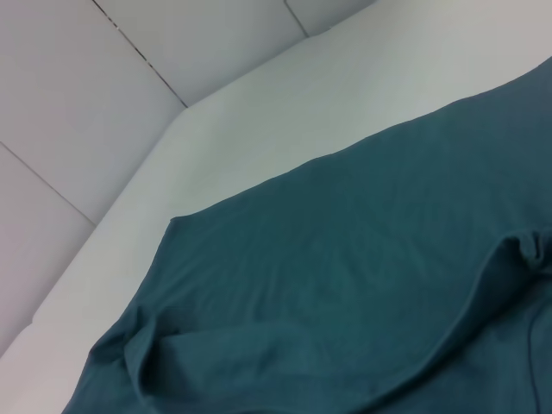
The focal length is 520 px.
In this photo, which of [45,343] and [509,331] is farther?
[45,343]

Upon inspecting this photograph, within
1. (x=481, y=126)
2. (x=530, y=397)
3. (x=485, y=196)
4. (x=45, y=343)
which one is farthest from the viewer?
(x=45, y=343)

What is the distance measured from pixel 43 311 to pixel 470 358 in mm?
752

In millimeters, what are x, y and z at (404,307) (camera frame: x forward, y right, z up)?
(367, 87, -69)

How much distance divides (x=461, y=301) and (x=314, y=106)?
0.454 m

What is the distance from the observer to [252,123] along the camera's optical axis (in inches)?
33.50

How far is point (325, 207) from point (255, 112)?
0.397m

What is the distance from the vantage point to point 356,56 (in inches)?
30.32

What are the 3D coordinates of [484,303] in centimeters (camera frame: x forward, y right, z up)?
(29.6, 11.4, -5.3)

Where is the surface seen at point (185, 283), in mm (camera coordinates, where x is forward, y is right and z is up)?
(603, -110, -86)

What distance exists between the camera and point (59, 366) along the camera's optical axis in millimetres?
677

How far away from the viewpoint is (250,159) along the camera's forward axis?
751 mm

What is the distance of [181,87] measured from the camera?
3.877 feet

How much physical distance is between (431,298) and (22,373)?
0.619 m

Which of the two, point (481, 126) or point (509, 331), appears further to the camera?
point (481, 126)

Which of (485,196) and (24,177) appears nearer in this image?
(485,196)

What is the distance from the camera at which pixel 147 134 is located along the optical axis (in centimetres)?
114.6

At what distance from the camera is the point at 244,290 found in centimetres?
51.6

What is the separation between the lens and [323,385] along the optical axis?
0.365 m

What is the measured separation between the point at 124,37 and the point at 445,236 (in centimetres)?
94.8

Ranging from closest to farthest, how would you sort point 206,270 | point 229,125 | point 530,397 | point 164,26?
point 530,397 → point 206,270 → point 229,125 → point 164,26

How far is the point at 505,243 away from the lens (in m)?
0.287

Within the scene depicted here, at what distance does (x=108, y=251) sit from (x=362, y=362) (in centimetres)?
61.3
